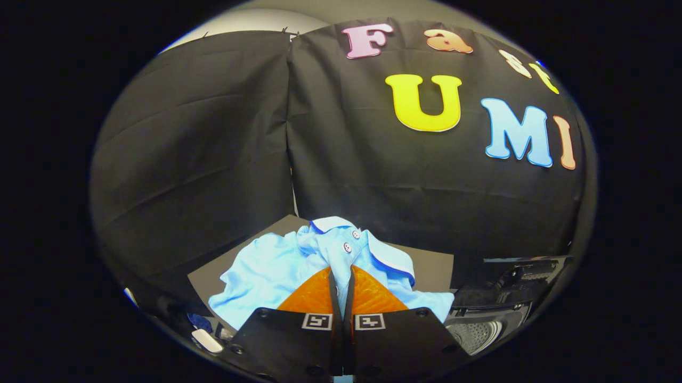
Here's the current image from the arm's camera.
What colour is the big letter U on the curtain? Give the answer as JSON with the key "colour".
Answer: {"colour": "yellow"}
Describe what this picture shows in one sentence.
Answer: A fisheye view shows a gripper with orange fingers in front of a crumpled light blue garment, with a black curtain behind it bearing colourful letters.
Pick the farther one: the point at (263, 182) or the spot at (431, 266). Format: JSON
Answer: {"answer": "point at (263, 182)"}
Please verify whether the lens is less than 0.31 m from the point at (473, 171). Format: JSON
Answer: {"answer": false}
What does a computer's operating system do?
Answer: It manages the computer's hardware and lets other programs run.
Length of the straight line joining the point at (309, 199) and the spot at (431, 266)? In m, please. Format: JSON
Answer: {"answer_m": 0.695}
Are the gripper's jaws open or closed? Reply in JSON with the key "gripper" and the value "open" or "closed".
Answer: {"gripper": "closed"}
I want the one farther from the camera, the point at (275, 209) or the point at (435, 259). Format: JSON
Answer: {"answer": "point at (275, 209)"}
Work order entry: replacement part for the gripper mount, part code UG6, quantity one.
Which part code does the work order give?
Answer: Part code UG6
